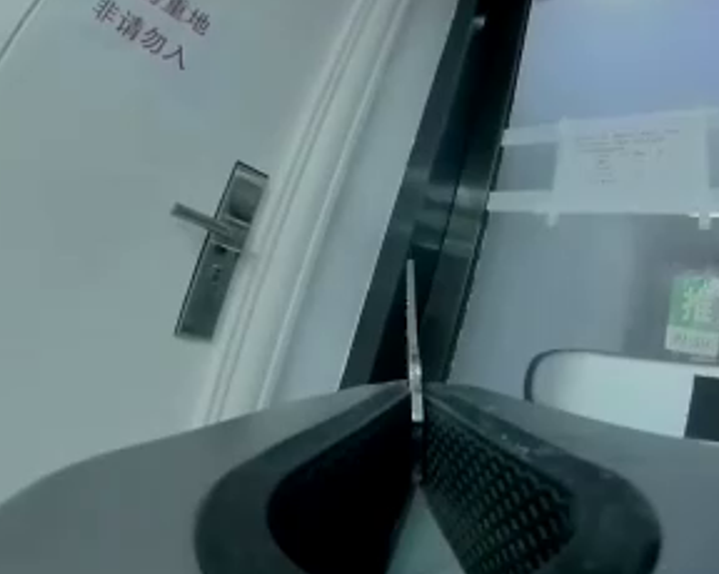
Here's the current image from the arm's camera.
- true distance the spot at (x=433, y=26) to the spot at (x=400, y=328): 85.7 centimeters.
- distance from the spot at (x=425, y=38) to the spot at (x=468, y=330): 80.3 centimeters.
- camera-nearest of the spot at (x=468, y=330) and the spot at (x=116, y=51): The spot at (x=116, y=51).
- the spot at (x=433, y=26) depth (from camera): 90.8 centimeters.
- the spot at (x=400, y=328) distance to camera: 87.9 centimeters.
